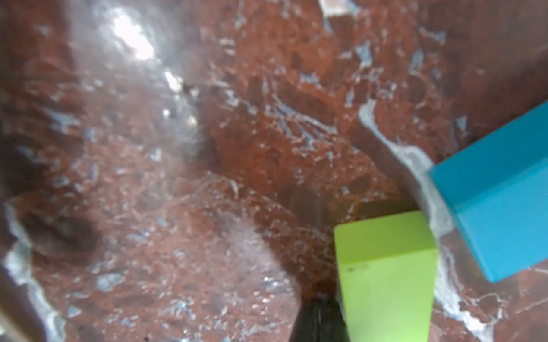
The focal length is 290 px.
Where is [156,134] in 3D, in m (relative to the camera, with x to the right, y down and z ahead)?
(-0.024, -0.008, 0.067)

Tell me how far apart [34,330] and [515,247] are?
0.355ft

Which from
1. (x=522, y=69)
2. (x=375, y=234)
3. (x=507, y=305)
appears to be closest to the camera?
(x=522, y=69)

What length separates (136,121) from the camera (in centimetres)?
6.5

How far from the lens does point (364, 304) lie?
0.254 ft

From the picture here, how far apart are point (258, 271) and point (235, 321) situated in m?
0.025

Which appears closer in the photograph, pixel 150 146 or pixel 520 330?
pixel 150 146

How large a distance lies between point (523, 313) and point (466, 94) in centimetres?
9.4

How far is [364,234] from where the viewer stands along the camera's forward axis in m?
0.073

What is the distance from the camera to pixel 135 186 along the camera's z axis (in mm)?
74

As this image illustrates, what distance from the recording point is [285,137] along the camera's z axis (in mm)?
65

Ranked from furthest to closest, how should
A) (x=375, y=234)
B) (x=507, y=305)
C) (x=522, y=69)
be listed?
1. (x=507, y=305)
2. (x=375, y=234)
3. (x=522, y=69)

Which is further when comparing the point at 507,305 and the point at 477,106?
the point at 507,305

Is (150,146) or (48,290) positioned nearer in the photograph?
(150,146)

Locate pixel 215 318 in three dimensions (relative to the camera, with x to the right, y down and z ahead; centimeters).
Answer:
(-1.8, 4.5, 10.3)

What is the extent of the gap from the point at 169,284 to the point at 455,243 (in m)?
0.085

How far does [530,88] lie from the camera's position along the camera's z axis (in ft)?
0.179

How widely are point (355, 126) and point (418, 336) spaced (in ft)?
0.216

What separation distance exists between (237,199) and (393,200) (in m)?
0.040

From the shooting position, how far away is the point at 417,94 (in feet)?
0.188

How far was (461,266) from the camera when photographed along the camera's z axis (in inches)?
3.37

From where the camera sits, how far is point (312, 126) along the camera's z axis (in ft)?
0.207

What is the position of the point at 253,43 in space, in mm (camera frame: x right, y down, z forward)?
(-4, -23, 55)
